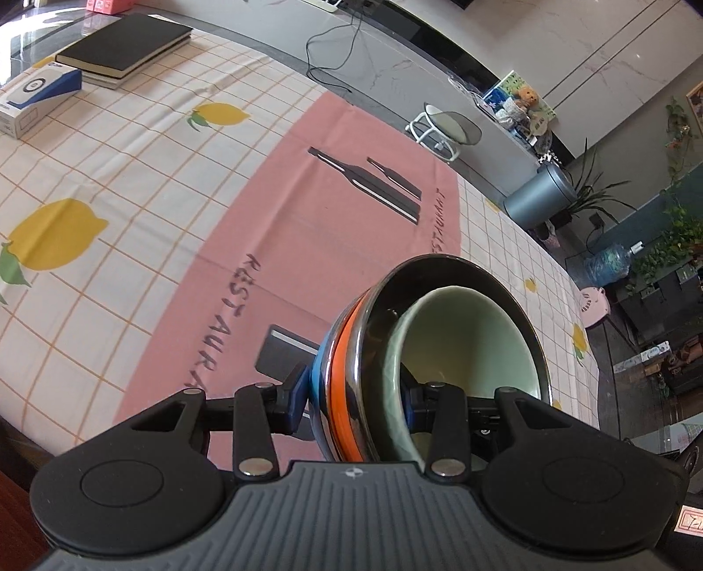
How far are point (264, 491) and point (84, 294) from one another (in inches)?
9.16

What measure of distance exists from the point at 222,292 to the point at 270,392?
0.17 metres

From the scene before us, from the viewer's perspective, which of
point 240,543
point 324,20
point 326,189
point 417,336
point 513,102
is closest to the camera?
point 240,543

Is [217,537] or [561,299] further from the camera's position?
[561,299]

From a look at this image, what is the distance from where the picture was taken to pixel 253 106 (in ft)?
1.22

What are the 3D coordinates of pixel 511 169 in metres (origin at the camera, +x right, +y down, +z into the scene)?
(0.887, -0.691, 1.591)

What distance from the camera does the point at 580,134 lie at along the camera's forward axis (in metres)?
1.48

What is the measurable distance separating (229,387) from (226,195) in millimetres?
182

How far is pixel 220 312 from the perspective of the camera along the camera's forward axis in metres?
0.24

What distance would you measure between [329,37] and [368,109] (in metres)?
0.42

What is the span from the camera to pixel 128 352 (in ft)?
0.63

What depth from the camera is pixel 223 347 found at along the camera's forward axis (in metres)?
0.23

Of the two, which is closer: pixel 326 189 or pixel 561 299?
pixel 326 189

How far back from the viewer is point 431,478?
0.188 ft

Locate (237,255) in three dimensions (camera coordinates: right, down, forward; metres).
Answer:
(-0.100, -0.033, 0.272)

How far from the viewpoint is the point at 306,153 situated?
0.38 m

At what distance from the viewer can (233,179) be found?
30.5 centimetres

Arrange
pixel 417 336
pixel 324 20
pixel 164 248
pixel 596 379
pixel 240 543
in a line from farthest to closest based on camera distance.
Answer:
pixel 324 20 → pixel 596 379 → pixel 164 248 → pixel 417 336 → pixel 240 543

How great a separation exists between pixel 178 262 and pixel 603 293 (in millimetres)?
2034

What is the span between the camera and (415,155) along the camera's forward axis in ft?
1.71

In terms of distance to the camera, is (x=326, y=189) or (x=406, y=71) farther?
(x=406, y=71)

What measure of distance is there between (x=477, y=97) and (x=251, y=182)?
1.69 meters

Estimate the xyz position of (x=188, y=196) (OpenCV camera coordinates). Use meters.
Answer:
(-0.153, -0.091, 0.270)
